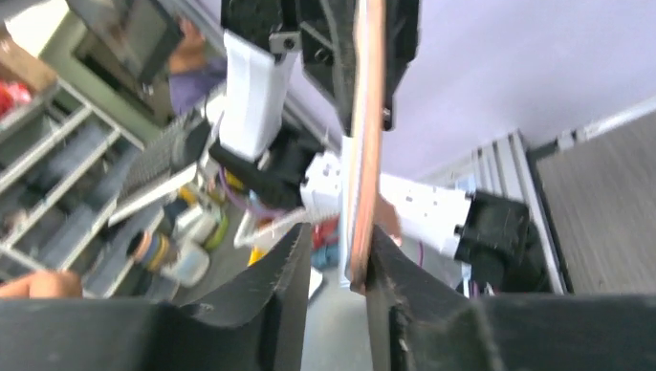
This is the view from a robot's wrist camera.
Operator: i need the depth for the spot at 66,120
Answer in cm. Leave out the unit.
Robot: 387.1
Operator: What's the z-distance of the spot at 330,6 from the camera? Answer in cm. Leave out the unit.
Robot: 16.5
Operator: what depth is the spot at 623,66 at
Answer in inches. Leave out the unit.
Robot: 23.7
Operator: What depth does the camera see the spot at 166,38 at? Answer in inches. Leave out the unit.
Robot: 22.2
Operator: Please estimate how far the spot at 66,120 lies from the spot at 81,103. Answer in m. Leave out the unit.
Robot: 0.208
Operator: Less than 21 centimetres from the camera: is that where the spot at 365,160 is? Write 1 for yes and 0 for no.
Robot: 1
